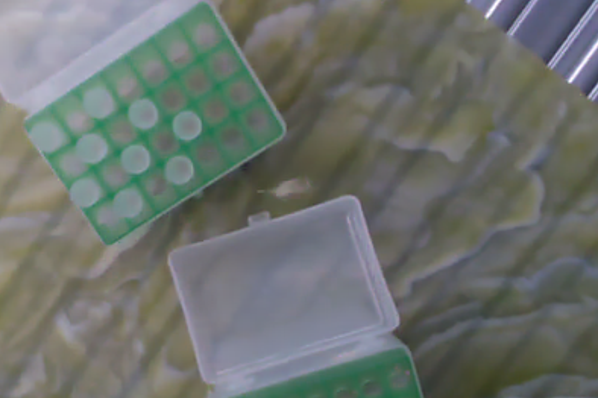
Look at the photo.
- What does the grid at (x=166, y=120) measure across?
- 8.2 cm.
